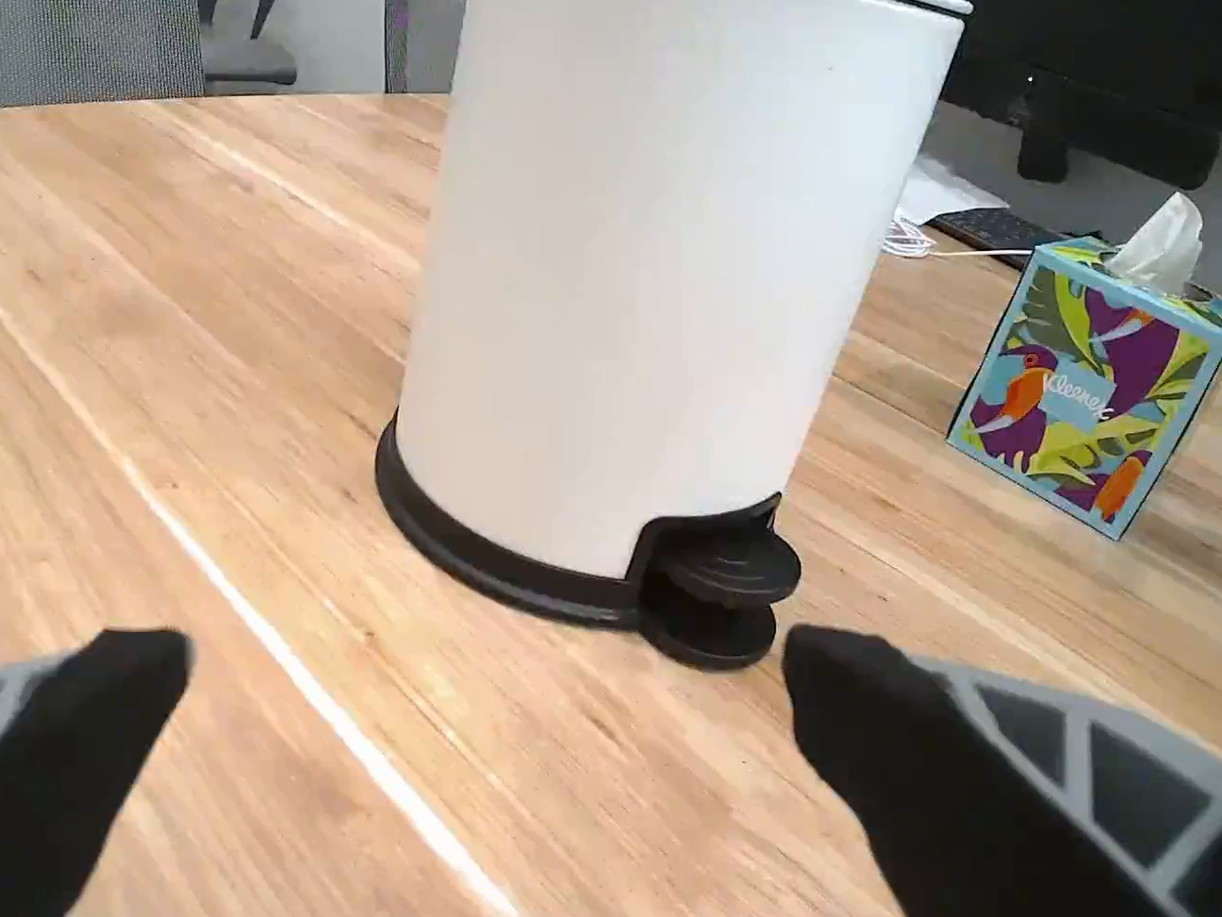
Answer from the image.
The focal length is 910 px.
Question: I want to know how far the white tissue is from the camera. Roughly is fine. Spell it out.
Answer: Eighteen inches.

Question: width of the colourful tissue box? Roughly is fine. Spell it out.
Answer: Four inches.

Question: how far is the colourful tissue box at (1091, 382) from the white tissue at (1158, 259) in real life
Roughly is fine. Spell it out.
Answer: Three inches.

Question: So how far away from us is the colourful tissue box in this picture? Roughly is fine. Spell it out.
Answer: Nineteen inches.

